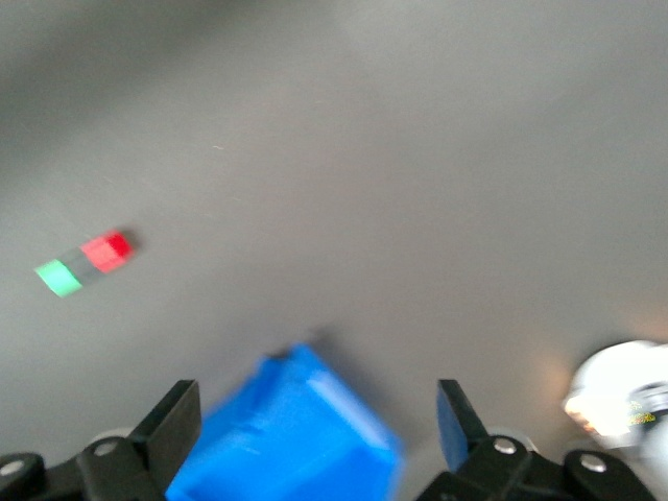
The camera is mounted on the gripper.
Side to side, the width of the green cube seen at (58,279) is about 50 mm.
